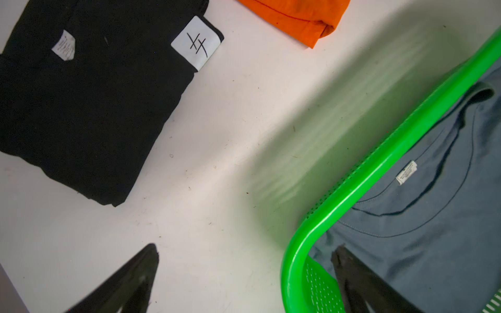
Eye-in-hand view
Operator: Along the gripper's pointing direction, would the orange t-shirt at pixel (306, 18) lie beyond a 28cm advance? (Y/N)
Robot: N
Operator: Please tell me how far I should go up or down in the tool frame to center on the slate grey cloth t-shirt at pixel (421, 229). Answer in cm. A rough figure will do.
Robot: For the arm to point straight at the slate grey cloth t-shirt at pixel (421, 229), its up/down shift in the gripper's own frame is 9cm down.
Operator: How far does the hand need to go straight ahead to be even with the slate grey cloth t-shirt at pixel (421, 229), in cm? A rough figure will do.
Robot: The fingertips would draw even with the slate grey cloth t-shirt at pixel (421, 229) after a forward move of 9cm.
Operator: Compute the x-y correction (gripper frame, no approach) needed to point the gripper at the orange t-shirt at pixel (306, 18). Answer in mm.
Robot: The sideways and vertical offset from the gripper's axis to the orange t-shirt at pixel (306, 18) is 74mm right and 130mm up.
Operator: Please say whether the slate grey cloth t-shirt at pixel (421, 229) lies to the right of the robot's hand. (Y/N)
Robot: Y
